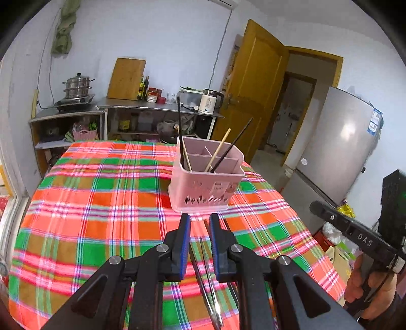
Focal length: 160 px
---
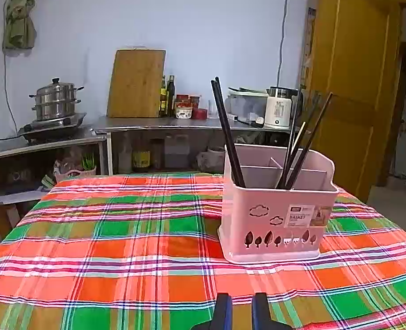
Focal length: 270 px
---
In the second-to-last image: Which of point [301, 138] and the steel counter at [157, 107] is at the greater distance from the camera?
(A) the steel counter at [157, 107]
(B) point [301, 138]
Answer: B
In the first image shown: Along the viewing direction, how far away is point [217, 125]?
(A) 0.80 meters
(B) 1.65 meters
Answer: B
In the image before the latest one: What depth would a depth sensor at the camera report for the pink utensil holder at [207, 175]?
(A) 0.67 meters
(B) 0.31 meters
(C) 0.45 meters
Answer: B
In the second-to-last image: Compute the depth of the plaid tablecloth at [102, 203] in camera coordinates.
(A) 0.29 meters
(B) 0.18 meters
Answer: A
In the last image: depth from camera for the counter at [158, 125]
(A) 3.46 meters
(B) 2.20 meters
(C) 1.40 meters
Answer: C
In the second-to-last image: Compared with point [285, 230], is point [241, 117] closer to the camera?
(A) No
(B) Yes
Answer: A
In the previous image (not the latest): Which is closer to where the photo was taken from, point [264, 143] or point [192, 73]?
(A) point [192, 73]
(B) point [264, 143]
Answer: A
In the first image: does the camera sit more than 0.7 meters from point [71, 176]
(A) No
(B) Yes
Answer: A
